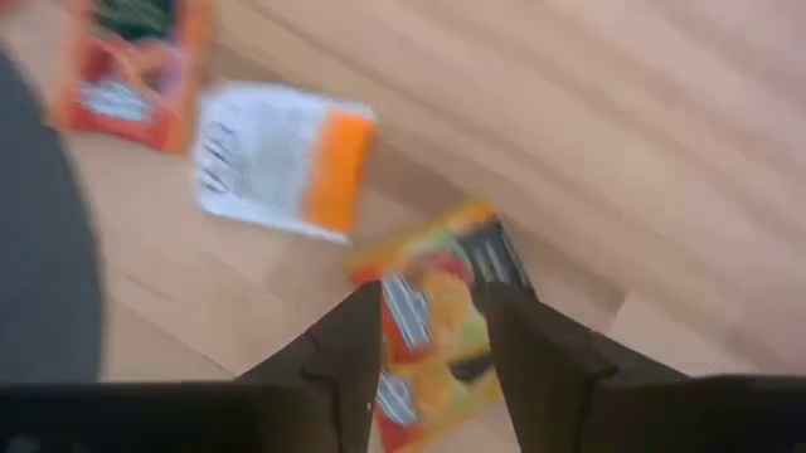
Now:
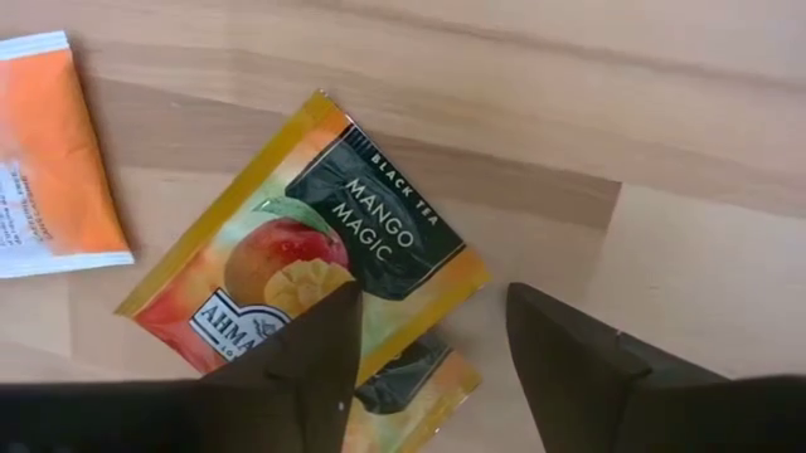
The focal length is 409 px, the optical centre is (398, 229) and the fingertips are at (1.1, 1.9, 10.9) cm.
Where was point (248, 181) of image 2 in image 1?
[432, 222]
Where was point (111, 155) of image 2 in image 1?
[365, 179]
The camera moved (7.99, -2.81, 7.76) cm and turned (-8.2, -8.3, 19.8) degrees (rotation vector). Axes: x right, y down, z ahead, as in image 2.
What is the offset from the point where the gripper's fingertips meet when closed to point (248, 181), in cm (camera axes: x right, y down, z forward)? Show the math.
Same point in image 1: (432, 222)
Lens distortion: small
Without the rotation = (432, 222) rotated by (8.2, 8.3, -19.8) degrees = (478, 141)
Parallax in x = 478 − 248 = 230 px
Pixels from centre = 478 − 398 = 80 px
Depth = (focal length × move right − pixels from centre × move ahead) / parallax = (409 × 7.99 − 80 × 7.76) / 230 = (3267.91 − 620.8) / 230 = 2647.11 / 230 = 11.5 cm
Right of the camera = (x − centre x) × depth / focal length = (248 − 398) × 11.5 / 409 = -4.2 cm
Down from the camera = (y − centre y) × depth / focal length = (181 − 229) × 11.5 / 409 = -1.3 cm
Offset = (right, down, depth) − fingertips = (-4.2, -1.3, 11.5) − (1.1, 1.9, 10.9) = (-5.3, -3.2, 0.6) cm
If I closed now, would that point be between the fingertips? no
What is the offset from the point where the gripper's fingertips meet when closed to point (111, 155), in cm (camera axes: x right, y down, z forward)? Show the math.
Same point in image 1: (365, 179)
Lens distortion: small
Without the rotation = (365, 179) rotated by (8.2, 8.3, -19.8) degrees = (398, 124)
Parallax in x = 398 − 111 = 287 px
Pixels from centre = 398 − 398 = 0 px
Depth = (focal length × move right − pixels from centre × move ahead) / parallax = (409 × 7.99 − 0 × 7.76) / 287 = (3267.91 − 0) / 287 = 3267.91 / 287 = 11.4 cm
Right of the camera = (x − centre x) × depth / focal length = (111 − 398) × 11.4 / 409 = -8.0 cm
Down from the camera = (y − centre y) × depth / focal length = (155 − 229) × 11.4 / 409 = -2.1 cm
Offset = (right, down, depth) − fingertips = (-8.0, -2.1, 11.4) − (1.1, 1.9, 10.9) = (-9.1, -4.0, 0.5) cm
If I closed now, would that point be between the fingertips? no
